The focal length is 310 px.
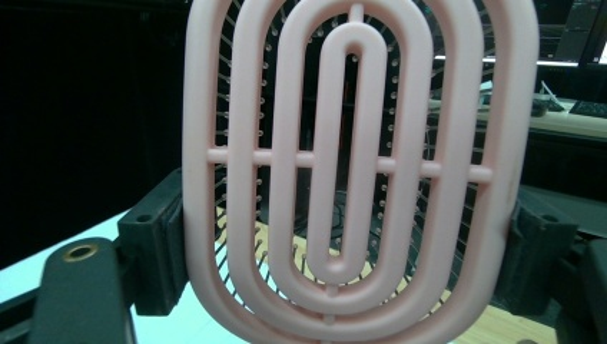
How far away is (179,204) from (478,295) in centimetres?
7.6

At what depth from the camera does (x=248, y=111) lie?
6.9 cm

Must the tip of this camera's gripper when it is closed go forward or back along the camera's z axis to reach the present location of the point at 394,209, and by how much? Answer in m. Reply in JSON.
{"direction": "back", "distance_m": 0.043}

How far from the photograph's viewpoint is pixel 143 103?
1.235 meters

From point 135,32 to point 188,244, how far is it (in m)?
1.328

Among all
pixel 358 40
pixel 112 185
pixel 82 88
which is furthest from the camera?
pixel 112 185

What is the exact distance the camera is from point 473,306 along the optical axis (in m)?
0.074

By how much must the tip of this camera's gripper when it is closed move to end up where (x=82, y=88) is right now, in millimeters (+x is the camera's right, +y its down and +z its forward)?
(-744, -285, 916)

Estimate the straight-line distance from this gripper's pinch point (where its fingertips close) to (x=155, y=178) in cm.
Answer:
140.8

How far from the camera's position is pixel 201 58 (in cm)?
7.0

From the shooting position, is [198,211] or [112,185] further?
[112,185]

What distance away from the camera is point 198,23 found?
0.069 metres

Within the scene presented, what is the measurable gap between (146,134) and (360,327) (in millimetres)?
1381

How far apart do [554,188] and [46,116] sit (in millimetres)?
1931

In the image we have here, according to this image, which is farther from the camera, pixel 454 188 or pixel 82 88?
pixel 82 88

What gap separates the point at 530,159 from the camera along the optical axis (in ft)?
4.394

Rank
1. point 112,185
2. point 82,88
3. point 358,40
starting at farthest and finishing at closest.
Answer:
point 112,185 > point 82,88 > point 358,40

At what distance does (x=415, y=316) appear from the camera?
0.248 feet

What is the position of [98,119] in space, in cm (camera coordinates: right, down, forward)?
(-72.7, -18.4, 109.6)

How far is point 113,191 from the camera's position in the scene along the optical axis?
1206 mm

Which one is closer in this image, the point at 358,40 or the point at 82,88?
the point at 358,40

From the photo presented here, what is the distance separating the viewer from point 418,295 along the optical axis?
0.074 metres

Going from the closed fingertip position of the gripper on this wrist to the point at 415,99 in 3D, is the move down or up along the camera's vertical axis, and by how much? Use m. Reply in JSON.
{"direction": "up", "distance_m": 0.022}

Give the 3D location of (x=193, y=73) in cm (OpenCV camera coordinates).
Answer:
(-2.5, -2.2, 7.0)

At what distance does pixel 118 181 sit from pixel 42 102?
37.6 centimetres

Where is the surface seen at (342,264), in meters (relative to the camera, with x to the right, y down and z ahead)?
(0.009, 0.022, 0.072)

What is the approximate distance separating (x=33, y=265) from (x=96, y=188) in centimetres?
85.8
